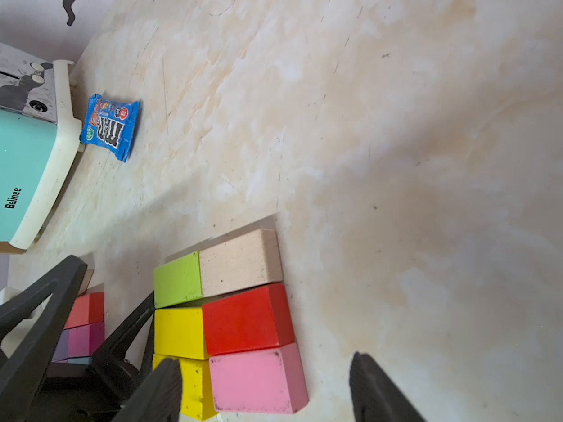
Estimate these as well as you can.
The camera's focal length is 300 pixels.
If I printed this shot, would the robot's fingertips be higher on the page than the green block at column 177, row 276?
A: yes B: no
B

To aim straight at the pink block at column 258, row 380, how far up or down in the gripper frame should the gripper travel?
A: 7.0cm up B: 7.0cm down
B

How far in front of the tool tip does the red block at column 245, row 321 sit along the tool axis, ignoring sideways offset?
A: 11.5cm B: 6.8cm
B

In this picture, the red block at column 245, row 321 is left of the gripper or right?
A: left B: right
A

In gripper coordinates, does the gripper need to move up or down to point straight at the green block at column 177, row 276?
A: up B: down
B

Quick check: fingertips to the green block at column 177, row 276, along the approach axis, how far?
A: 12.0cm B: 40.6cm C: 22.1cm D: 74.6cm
A

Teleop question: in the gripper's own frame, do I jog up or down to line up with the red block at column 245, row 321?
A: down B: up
A

